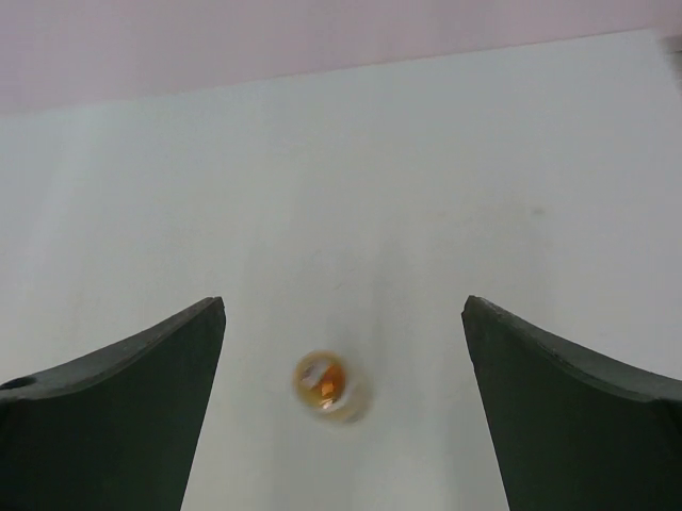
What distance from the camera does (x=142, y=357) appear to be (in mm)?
91

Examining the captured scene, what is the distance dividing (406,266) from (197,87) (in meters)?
0.386

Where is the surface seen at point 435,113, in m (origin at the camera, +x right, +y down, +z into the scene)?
(0.102, -0.165, 0.472)

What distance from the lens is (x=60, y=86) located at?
22.05 inches

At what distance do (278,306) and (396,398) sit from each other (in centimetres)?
14.2

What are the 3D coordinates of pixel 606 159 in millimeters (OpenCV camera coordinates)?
(259, -99, 410)

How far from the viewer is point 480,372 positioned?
133mm

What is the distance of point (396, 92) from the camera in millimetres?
496

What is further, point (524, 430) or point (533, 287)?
point (533, 287)

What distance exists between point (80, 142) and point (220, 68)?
22.0cm

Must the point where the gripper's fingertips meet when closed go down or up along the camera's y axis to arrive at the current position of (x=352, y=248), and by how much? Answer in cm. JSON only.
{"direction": "up", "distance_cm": 2.7}

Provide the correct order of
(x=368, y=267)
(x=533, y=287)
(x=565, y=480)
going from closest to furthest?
(x=565, y=480), (x=533, y=287), (x=368, y=267)

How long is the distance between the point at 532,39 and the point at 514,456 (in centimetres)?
52.1

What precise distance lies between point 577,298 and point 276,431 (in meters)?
0.283

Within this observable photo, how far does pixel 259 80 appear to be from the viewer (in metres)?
0.547

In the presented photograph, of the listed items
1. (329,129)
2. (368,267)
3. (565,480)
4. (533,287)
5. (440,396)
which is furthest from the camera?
(329,129)

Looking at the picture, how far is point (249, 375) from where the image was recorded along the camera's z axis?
0.382m

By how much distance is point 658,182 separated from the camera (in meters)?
0.390

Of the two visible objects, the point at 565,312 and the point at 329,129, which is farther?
the point at 329,129

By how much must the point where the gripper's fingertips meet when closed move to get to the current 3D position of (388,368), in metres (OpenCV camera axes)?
(0.038, 0.079, 0.212)

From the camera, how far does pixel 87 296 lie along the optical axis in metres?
0.453

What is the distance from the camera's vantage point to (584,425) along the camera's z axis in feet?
0.247

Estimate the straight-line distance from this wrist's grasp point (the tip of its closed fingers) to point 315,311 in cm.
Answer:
25.1

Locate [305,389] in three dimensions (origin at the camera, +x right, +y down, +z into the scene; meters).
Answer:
(-0.026, 0.085, 0.271)

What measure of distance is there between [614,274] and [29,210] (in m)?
0.664

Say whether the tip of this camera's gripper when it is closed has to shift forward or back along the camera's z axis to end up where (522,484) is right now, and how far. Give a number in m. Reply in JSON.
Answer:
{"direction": "back", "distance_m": 0.048}

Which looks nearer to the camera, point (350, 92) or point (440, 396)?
point (440, 396)
